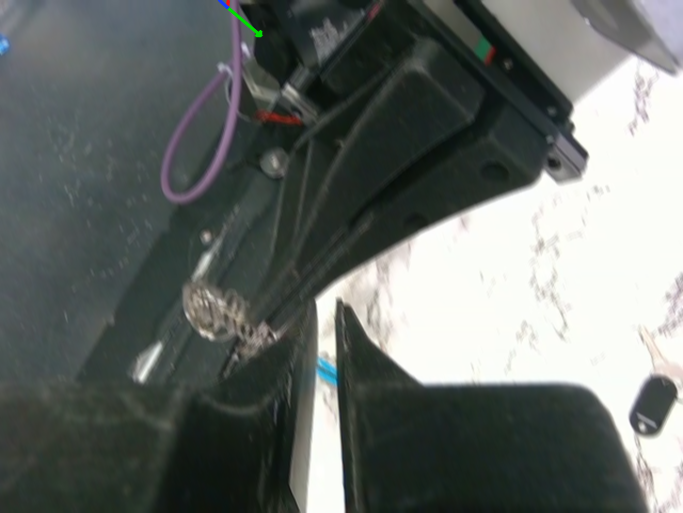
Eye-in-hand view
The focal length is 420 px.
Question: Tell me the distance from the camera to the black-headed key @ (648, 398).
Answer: about 320 millimetres

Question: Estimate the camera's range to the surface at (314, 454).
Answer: about 340 millimetres

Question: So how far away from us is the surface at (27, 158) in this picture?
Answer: about 467 millimetres

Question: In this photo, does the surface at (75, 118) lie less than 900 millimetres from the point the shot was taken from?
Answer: yes

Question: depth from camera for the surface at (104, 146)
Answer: about 459 millimetres

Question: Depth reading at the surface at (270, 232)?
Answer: about 407 millimetres

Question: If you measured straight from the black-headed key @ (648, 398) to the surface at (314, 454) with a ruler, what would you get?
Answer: about 266 millimetres

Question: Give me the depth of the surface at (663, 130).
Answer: about 389 millimetres

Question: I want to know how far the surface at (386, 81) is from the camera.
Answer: about 106 millimetres

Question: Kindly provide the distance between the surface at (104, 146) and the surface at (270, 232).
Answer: about 224 millimetres

